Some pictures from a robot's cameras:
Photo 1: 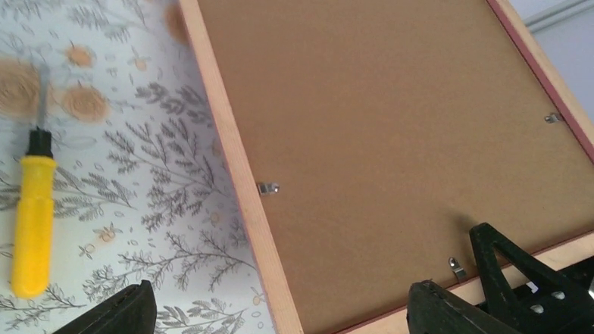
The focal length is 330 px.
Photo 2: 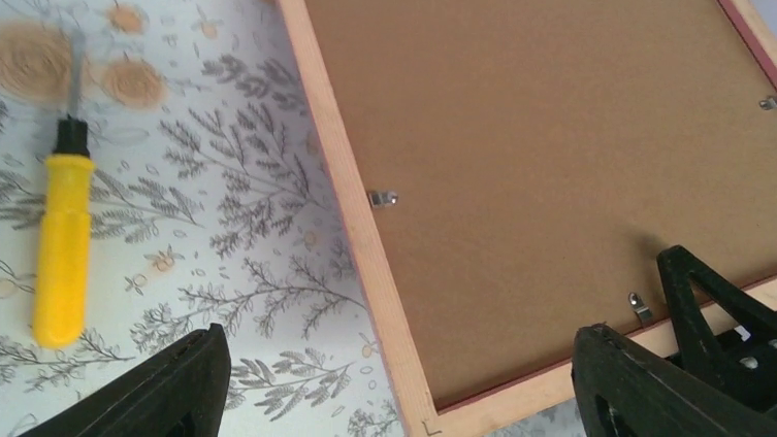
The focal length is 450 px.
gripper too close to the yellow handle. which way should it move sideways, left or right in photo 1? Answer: Right.
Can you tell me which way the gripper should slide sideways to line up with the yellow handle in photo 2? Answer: Left.
